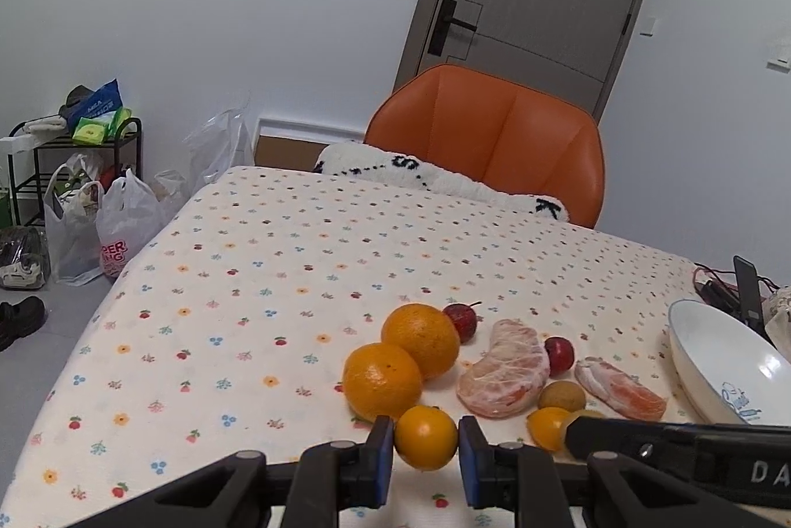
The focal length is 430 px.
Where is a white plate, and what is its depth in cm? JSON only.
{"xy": [733, 377], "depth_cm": 34.1}
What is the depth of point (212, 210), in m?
0.339
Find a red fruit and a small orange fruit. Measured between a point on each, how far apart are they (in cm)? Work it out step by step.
Red fruit: pixel (560, 351), depth ≈ 27.2 cm
Small orange fruit: pixel (382, 382), depth ≈ 19.4 cm
Gap across the image ≈ 10.7 cm
Depth gap = 27.2 − 19.4 = 7.8 cm
Total distance = √(gap across the image² + depth gap²) = √(10.7² + 7.8²) = 13.2 cm
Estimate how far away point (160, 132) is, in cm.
137.6
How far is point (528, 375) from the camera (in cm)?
24.0
